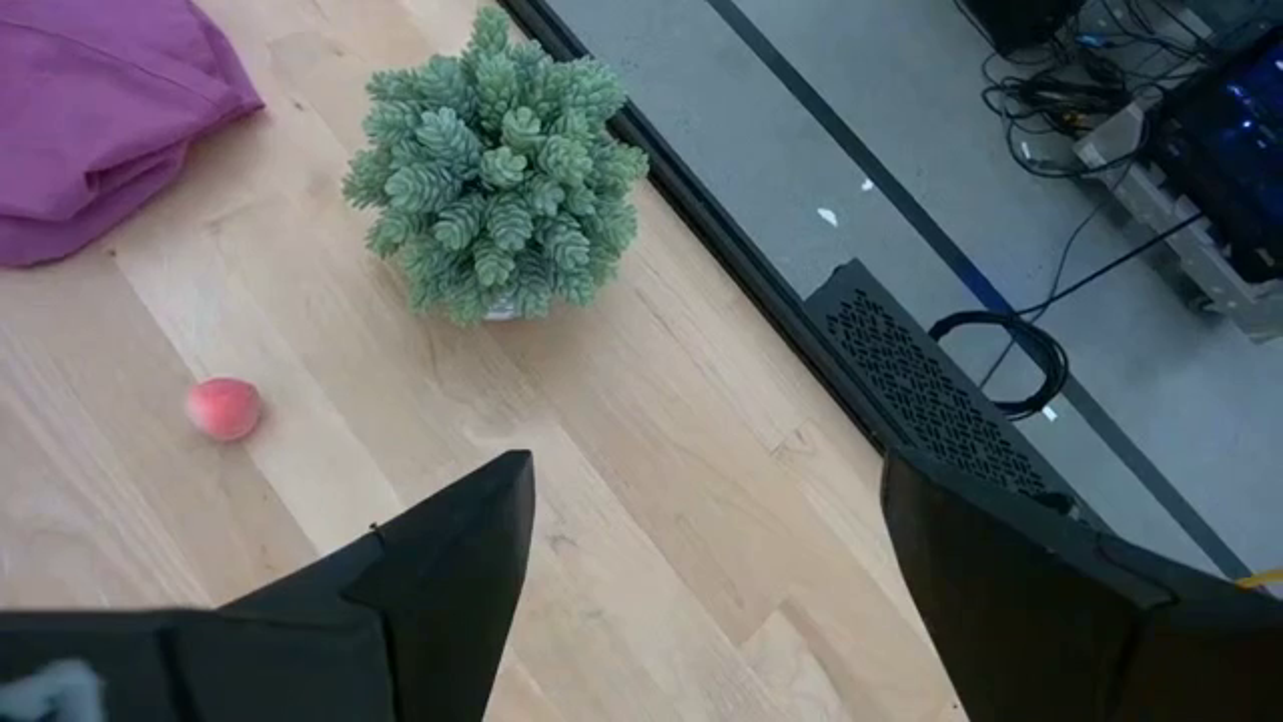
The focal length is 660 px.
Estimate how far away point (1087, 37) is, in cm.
194.7
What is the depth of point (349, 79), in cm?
44.6
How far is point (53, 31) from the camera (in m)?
0.364
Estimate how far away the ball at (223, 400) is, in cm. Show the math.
Actual size ≈ 3.2 cm
Edge pixels: (223, 378), (223, 440)
Size in the image = 440 − 378 = 62 px
Distance from the camera = focal length × actual size ÷ size in the image = 660 × 3.2 ÷ 62 = 34.1 cm
